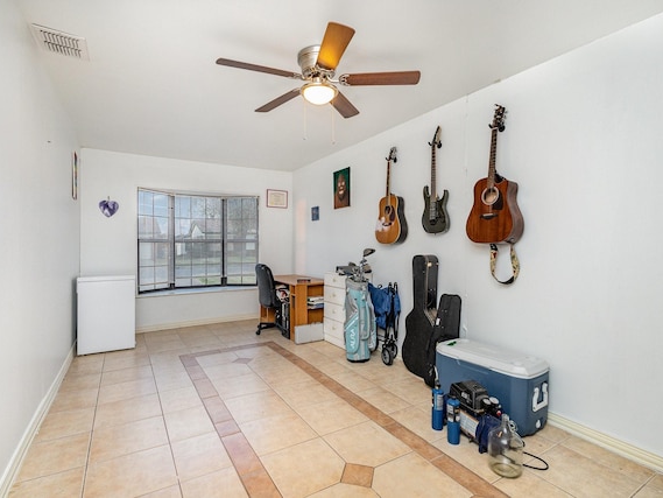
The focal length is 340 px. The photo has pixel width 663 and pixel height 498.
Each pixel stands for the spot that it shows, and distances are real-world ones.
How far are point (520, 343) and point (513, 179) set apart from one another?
1270 millimetres

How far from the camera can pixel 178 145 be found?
4.38 metres

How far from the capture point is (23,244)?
6.77 ft

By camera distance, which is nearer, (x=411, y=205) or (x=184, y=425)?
(x=184, y=425)

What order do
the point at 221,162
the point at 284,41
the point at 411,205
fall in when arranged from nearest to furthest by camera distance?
1. the point at 284,41
2. the point at 411,205
3. the point at 221,162

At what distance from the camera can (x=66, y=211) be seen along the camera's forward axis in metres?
3.50

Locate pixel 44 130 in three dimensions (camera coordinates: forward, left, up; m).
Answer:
(2.54, 2.18, 0.90)

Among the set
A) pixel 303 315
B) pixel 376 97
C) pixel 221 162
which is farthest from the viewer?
pixel 221 162

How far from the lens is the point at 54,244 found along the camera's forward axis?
9.54ft

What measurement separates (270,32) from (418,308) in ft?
8.30

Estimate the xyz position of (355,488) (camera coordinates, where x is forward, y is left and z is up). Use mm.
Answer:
(1775, -128, -1259)

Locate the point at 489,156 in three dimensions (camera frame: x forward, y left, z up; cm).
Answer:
(269, -126, 74)

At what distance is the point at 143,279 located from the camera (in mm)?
5019

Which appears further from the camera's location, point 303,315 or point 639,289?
point 303,315

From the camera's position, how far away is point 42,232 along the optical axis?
2498mm

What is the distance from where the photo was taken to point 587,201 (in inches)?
87.8

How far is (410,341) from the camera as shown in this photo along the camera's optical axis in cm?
330

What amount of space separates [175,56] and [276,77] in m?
0.71

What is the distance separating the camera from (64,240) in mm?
3399

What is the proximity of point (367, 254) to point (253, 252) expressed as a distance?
2702 mm

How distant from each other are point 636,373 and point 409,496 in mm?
1547

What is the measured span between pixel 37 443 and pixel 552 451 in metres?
3.27

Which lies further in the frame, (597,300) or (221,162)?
(221,162)
